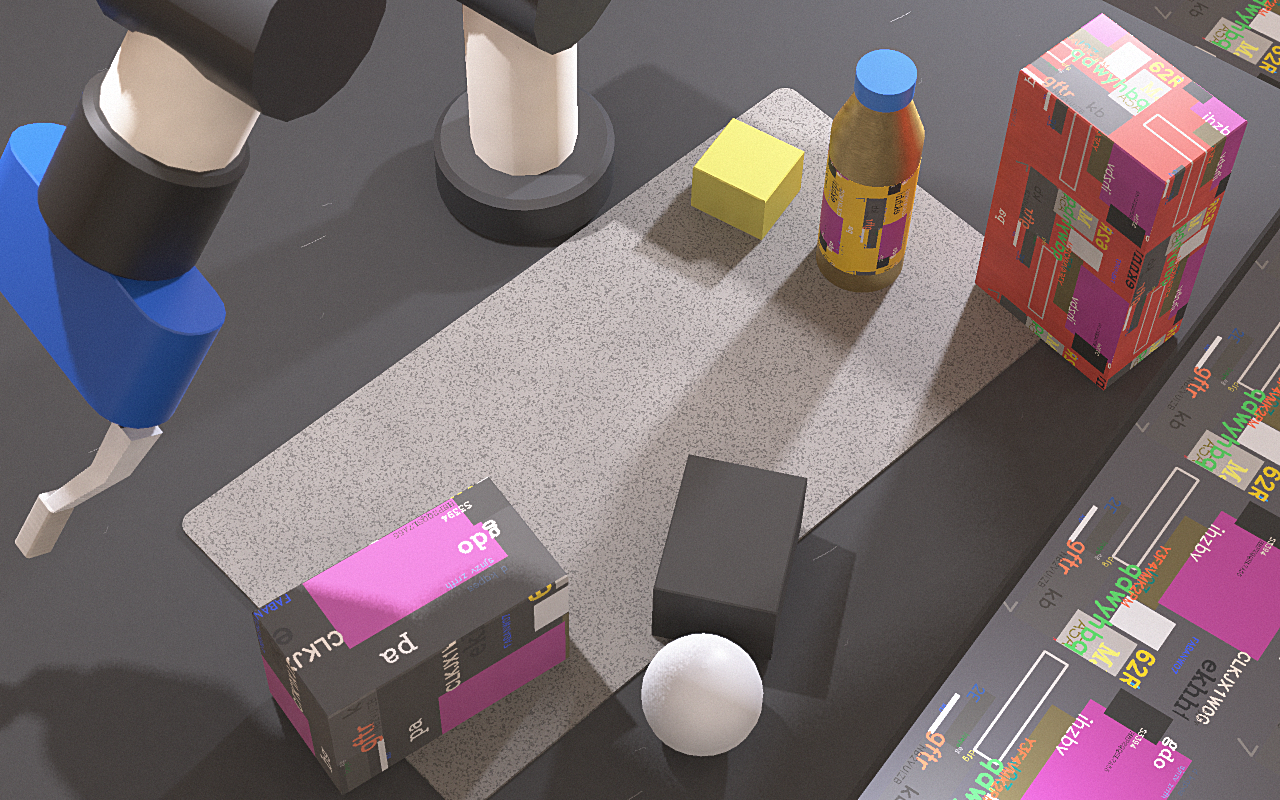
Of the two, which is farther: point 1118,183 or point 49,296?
point 1118,183

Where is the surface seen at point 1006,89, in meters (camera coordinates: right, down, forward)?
(0.210, -0.178, 1.394)

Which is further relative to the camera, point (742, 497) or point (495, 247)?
point (495, 247)

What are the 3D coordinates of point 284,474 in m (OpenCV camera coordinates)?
(-0.180, 0.038, 1.234)

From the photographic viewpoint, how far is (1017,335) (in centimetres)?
129.1

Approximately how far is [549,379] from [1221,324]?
1.114m

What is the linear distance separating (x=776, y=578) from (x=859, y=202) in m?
0.214

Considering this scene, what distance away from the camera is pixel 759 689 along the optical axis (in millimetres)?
1126

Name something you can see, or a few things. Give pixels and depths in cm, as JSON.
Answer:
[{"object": "box", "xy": [729, 554], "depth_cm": 115.8}]

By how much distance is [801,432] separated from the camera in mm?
1254

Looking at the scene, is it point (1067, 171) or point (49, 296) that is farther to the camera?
point (1067, 171)

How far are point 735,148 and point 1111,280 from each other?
0.741ft

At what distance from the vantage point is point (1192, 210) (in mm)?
1184

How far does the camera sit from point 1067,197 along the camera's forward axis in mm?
1200

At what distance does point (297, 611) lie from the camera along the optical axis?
1.100 m

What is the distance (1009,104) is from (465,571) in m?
0.469

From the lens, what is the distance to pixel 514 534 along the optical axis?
1.125 metres

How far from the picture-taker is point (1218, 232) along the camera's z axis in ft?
4.384
